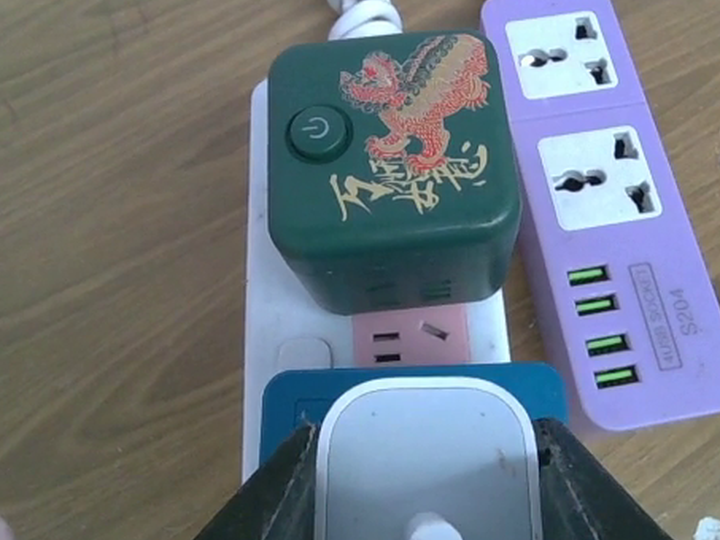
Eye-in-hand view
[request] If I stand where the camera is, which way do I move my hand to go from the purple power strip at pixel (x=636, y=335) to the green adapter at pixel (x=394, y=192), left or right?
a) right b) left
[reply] b
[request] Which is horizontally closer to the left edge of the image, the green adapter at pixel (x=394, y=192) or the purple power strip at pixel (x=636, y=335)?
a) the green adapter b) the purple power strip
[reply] a
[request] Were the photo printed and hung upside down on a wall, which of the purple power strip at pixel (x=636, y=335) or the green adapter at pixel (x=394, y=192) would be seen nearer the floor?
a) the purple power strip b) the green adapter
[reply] b
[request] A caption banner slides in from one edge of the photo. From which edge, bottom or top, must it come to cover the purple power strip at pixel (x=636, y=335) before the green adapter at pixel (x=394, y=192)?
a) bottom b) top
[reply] a
